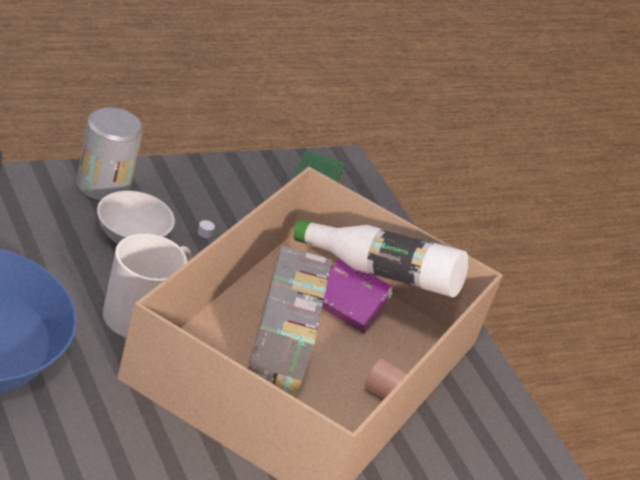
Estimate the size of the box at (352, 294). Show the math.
Actual size: about 7.9 cm
Endpoints: (327, 280), (379, 310)
Size in the image = sqrt((379 - 327)^2 + (310 - 280)^2) = 60 px
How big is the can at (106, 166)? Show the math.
Actual size: about 12.4 cm
Endpoints: (100, 200), (118, 109)
Size in the image = sqrt((118 - 100)^2 + (200 - 109)^2) = 93 px
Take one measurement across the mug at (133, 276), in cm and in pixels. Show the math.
Actual size: about 12.1 cm
Endpoints: (103, 314), (165, 238)
Size in the image = sqrt((165 - 103)^2 + (314 - 238)^2) = 98 px
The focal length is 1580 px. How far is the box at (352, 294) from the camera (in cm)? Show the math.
Distance = focal length * actual size / size in the image = 1580 * 7.9 / 60 = 208.0 cm
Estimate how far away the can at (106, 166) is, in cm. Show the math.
Distance = focal length * actual size / size in the image = 1580 * 12.4 / 93 = 210.7 cm
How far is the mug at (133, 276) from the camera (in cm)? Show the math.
Distance = focal length * actual size / size in the image = 1580 * 12.1 / 98 = 195.1 cm
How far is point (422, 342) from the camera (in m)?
2.076
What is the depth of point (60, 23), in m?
4.249
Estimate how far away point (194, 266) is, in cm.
191.3
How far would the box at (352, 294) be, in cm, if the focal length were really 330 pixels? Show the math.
Distance = focal length * actual size / size in the image = 330 * 7.9 / 60 = 43.5 cm
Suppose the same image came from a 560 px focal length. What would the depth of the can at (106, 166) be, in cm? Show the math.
Distance = focal length * actual size / size in the image = 560 * 12.4 / 93 = 74.7 cm
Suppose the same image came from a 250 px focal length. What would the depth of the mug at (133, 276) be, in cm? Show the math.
Distance = focal length * actual size / size in the image = 250 * 12.1 / 98 = 30.9 cm
